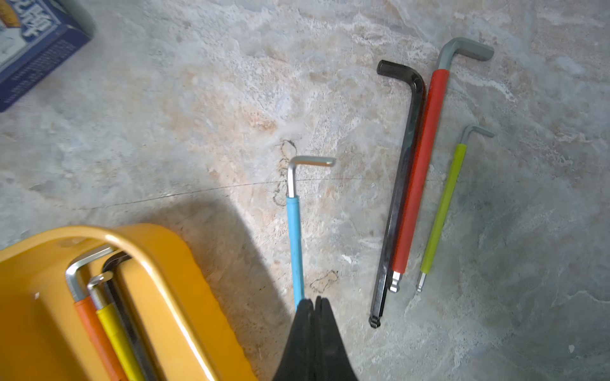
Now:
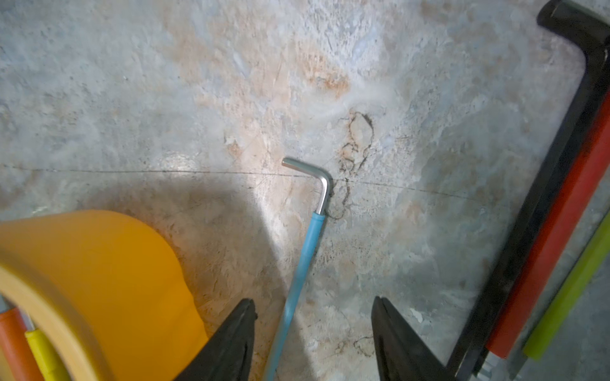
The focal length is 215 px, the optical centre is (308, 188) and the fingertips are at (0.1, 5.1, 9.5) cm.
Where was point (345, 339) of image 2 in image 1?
[304, 283]
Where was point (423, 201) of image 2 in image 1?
[335, 185]
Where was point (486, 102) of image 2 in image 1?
[360, 121]
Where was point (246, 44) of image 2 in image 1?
[213, 113]
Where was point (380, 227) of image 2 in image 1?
[311, 206]
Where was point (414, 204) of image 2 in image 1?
[330, 188]
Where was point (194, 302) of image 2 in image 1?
[202, 275]
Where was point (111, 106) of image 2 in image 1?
[137, 162]
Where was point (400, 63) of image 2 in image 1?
[304, 108]
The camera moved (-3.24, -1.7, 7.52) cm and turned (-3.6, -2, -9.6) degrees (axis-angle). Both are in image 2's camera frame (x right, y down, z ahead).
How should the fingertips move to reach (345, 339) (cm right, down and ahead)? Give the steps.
Same point in image 1: (304, 283)
Lens distortion: small
Corrected for the turn = (304, 283) rotated by (3.6, 2, 9.6) degrees = (297, 266)
Disparity in y = 266 − 339 = -73 px
Pixels from centre = 266 − 188 = 78 px
Depth = (focal length × move down − pixels from centre × move ahead) ÷ disparity = (215 × (-1.7) − 78 × 7.52) ÷ (-73) = (-365.5 − 586.56) ÷ (-73) = -952.06 ÷ (-73) = 13.0 cm
Right of the camera ≈ 2.3 cm
Down from the camera ≈ 8.5 cm
Offset = (right, down, depth) − fingertips = (2.3, 8.5, 13.0) − (0.1, 5.1, 9.5) = (2.2, 3.4, 3.5) cm
If I closed now, would that point be between the fingertips? no
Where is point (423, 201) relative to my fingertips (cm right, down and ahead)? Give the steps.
Same point in image 1: (335, 185)
Lens distortion: small
Corrected for the turn = (335, 185) rotated by (3.6, 2, 9.6) degrees = (344, 177)
Disparity in x = 344 − 423 = -79 px
Pixels from centre = 344 − 308 = 36 px
Depth = (focal length × move right − pixels from centre × move ahead) ÷ disparity = (215 × (-3.24) − 36 × 7.52) ÷ (-79) = (-696.6 − 270.72) ÷ (-79) = -967.32 ÷ (-79) = 12.2 cm
Right of the camera = (x − centre x) × depth ÷ focal length = (423 − 308) × 12.2 ÷ 215 = 6.5 cm
Down from the camera = (y − centre y) × depth ÷ focal length = (201 − 188) × 12.2 ÷ 215 = 0.7 cm
Offset = (right, down, depth) − fingertips = (6.5, 0.7, 12.2) − (0.1, 5.1, 9.5) = (6.4, -4.4, 2.7) cm
If I closed now, would that point be between the fingertips? no
